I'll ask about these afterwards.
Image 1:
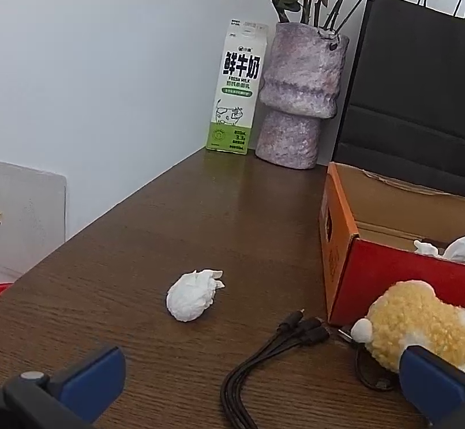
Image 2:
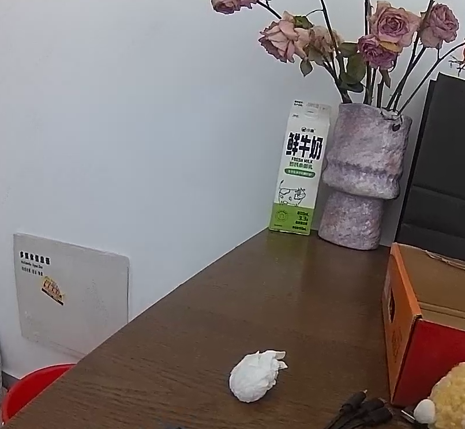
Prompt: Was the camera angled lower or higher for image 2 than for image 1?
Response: higher

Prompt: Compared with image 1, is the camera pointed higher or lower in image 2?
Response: higher

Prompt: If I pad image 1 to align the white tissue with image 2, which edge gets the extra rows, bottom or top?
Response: top

